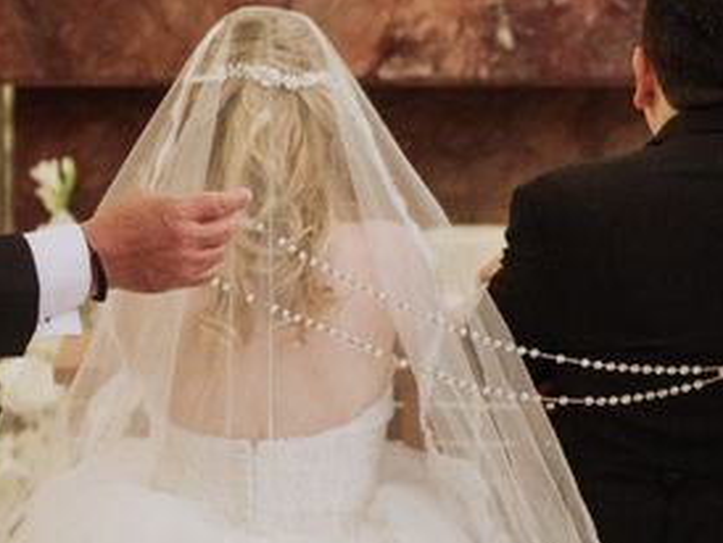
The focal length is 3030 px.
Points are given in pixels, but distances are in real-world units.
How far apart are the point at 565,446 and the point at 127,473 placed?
55 cm

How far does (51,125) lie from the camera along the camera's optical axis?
6.61m

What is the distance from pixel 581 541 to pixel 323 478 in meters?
0.33

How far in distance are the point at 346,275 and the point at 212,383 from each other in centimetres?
21

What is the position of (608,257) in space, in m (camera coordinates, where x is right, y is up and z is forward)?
(0.29, 0.02, 3.56)

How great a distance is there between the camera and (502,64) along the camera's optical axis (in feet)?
19.2

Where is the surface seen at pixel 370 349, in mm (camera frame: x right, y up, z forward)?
(12, -97, 3769)

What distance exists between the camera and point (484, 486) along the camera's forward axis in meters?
3.79

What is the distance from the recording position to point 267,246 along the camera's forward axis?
3.71m

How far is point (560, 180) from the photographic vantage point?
3584mm

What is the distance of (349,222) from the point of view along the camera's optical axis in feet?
12.4

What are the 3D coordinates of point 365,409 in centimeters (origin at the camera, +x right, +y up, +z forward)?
(1, -17, 379)

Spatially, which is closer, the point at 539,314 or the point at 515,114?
the point at 539,314

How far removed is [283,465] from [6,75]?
238cm

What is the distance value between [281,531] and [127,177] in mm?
504

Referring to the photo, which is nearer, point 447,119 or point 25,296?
point 25,296

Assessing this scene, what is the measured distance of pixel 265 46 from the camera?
3765mm

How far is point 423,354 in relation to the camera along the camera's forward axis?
12.4 ft

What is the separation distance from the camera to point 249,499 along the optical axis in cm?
372

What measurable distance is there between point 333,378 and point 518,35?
221 centimetres
